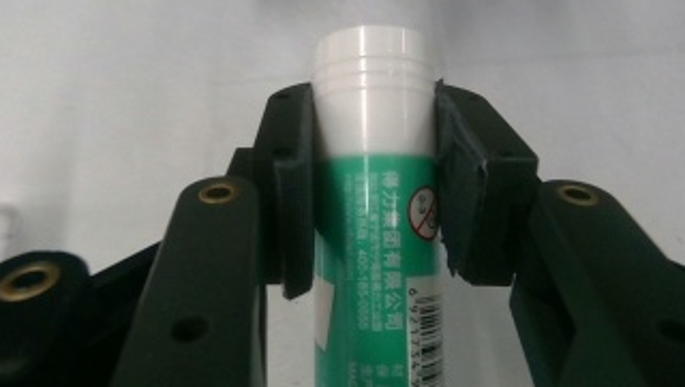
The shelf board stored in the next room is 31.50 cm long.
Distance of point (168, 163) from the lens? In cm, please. About 17.8cm
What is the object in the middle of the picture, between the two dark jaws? A glue stick
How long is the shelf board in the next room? The shelf board is 31.50 cm long.
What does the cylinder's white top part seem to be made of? White plastic
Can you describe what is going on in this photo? A dark two-fingered gripper has its jaws on either side of an upright green and white tube. The tube has Chinese writing, a barcode and a small round warning symbol on it. The background is a plain, pale surface.
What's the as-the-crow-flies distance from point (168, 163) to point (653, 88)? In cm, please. About 18.8cm
